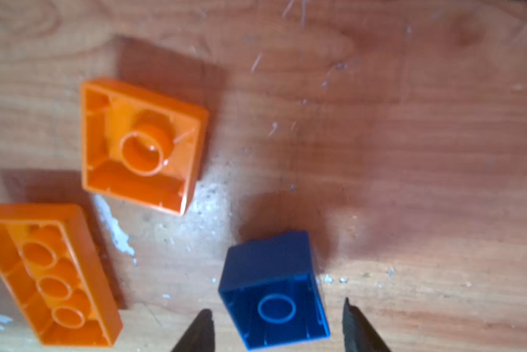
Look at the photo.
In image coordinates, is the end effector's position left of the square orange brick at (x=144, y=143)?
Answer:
No.
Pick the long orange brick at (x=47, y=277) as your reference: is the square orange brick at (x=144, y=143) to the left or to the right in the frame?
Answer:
Right.
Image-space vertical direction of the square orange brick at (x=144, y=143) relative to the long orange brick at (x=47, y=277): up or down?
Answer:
Up.
